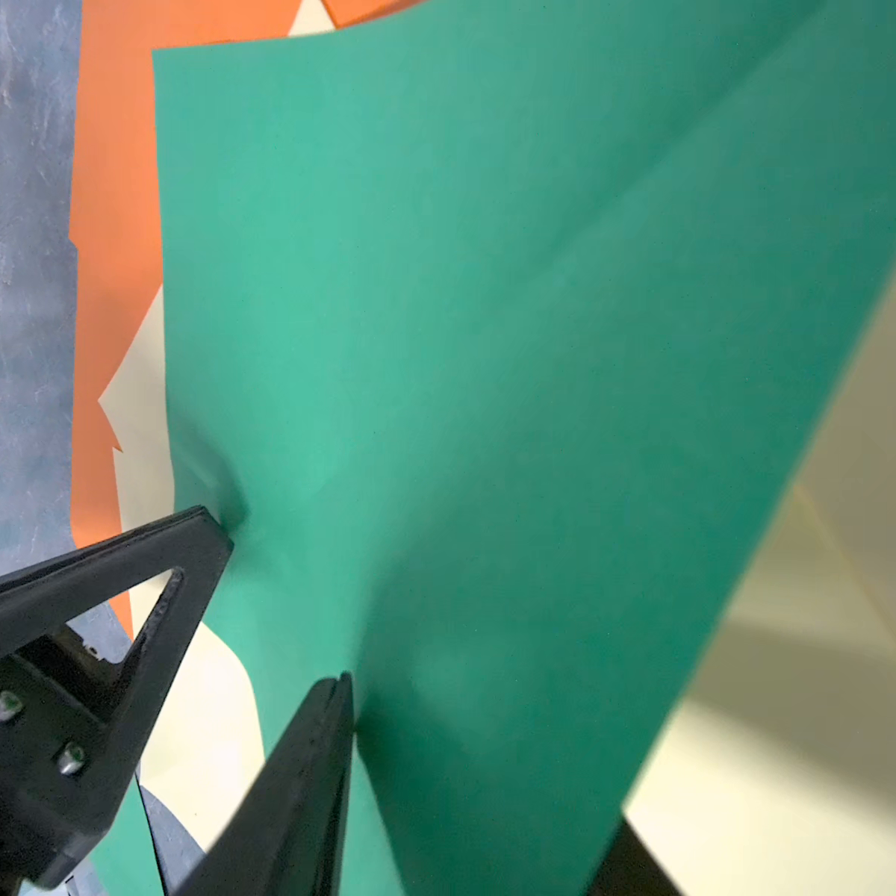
Q: Does the green paper @ [534, 234] lie left or right of the jaws?
A: right
Q: For the green paper @ [534, 234], give the up-or-down offset from the gripper's boresight in the wrist image. I need it in cm.
A: up 7.8 cm
Q: How far should I advance the hand so its fingertips are level with the green paper @ [534, 234] (cm)?
A: 2.6 cm
